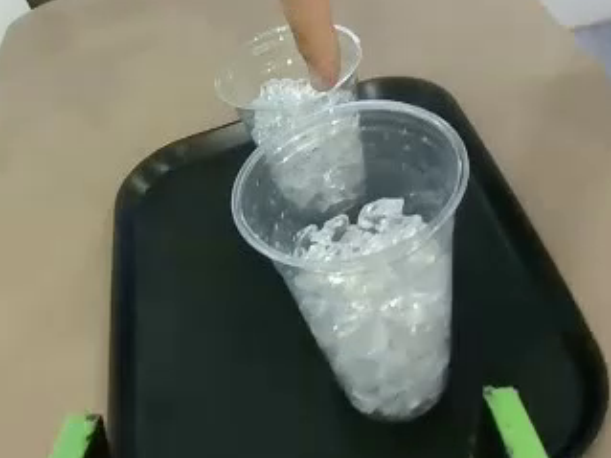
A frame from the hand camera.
Input: Which is at a greater distance from the camera, the point at <27, 242> or the point at <251, 286>?
Output: The point at <27, 242>
Input: What's the depth of the point at <583, 284> in this frame?
Output: 14.1 inches
Input: depth of the point at <481, 179>
Output: 17.0 inches
Input: is the camera less than 13 inches away from the point at <133, 332>
Output: No
Input: Quick sanity check: the point at <60, 320> more than 8.8 inches out from the camera?
Output: Yes
Input: Guess how far the point at <412, 399> is from the lens.
Output: 12.6 inches
